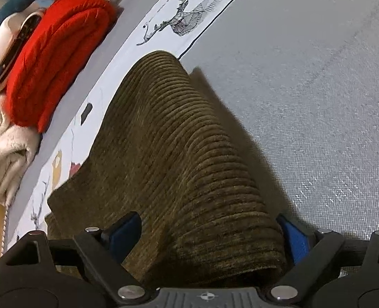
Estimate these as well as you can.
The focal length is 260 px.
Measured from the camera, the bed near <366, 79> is 14 cm away.
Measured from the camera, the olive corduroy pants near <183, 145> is 19 cm away.
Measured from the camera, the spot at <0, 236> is 105 cm away.
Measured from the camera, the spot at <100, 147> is 31 cm away.
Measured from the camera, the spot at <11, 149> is 91 cm away.
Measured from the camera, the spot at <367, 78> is 14 cm away.
